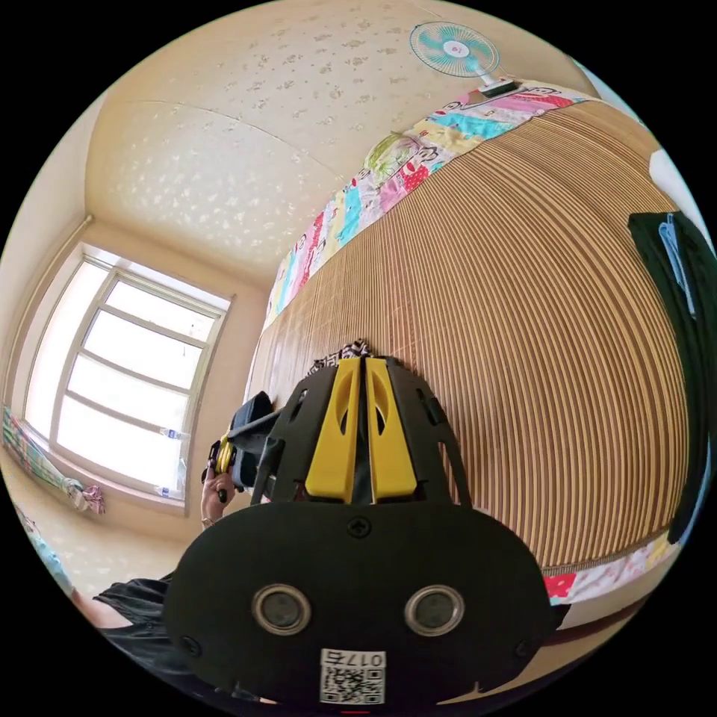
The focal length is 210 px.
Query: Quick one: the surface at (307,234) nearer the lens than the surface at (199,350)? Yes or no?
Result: Yes.
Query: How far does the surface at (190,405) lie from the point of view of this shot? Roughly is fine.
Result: Roughly 1.3 m.
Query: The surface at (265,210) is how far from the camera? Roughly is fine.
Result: Roughly 1.2 m.
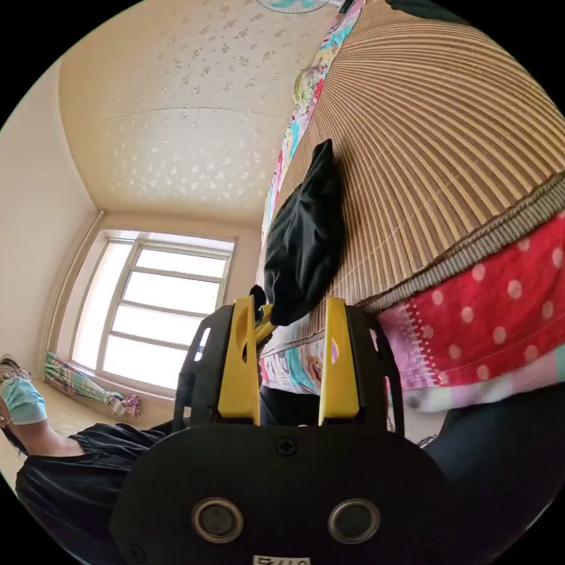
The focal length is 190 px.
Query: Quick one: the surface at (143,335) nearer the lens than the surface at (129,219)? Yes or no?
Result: Yes.
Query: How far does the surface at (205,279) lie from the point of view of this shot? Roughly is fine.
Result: Roughly 2.1 m.
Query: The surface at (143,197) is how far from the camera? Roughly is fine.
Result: Roughly 1.8 m.
